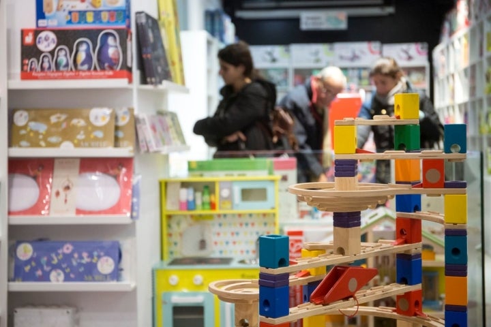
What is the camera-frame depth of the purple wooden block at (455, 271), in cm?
274.4
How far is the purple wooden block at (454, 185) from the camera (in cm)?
274.8
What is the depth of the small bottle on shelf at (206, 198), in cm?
432.0
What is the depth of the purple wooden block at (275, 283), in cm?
225.2
